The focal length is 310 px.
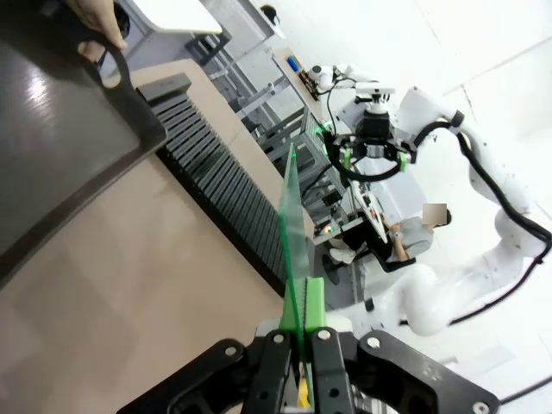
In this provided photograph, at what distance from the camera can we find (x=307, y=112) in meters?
2.58

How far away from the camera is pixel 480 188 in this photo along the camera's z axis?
2.080ft

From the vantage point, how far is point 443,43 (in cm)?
312.2

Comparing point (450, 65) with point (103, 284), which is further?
point (450, 65)

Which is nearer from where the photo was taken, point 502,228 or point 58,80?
point 58,80

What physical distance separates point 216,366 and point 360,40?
3.93 m

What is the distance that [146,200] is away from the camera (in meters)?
0.40

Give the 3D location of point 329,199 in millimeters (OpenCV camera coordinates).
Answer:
(433, -96, 2487)

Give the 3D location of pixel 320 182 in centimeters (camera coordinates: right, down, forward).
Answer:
(33.4, -21.9, 233.1)

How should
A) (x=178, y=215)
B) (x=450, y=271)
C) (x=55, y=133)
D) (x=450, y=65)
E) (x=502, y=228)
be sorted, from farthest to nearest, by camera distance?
(x=450, y=65) > (x=450, y=271) > (x=502, y=228) > (x=178, y=215) > (x=55, y=133)

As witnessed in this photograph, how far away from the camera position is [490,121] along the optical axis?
352.4cm

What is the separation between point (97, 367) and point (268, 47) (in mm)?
3730

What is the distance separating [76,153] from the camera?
283 millimetres

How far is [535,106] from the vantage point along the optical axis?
10.416 feet

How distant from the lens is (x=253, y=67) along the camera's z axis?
3499 mm

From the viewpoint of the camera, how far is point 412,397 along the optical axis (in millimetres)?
80

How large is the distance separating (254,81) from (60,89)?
362.7 cm

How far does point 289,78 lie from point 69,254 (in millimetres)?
2016

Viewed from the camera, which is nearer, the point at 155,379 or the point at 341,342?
the point at 341,342

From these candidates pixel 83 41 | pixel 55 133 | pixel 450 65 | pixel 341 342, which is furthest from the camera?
pixel 450 65

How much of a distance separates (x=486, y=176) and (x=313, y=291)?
0.67 meters

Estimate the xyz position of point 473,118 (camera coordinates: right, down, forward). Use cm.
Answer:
(272.1, -127.8, 357.1)

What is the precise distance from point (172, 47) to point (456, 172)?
410.1cm
